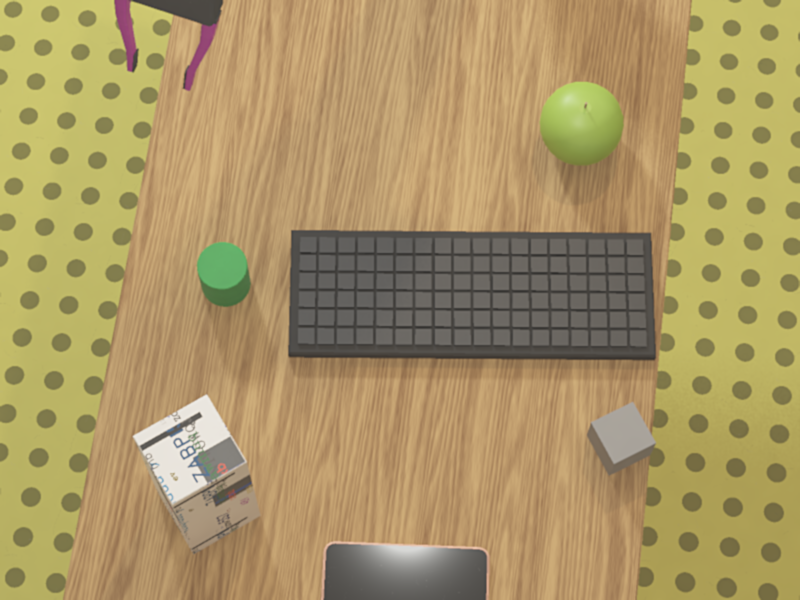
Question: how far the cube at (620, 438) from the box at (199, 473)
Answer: 0.42m.

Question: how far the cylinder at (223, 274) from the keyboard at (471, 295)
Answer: 0.24m.

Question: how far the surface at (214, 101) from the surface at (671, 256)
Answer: 1.13m.

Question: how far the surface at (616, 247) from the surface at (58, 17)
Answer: 1.42m.

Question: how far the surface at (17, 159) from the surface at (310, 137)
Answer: 1.12m.

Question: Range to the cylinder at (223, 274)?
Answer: 1.92m.

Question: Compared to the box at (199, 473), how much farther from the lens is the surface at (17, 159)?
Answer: 1.33m.

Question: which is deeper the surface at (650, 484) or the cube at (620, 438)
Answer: The surface at (650, 484).

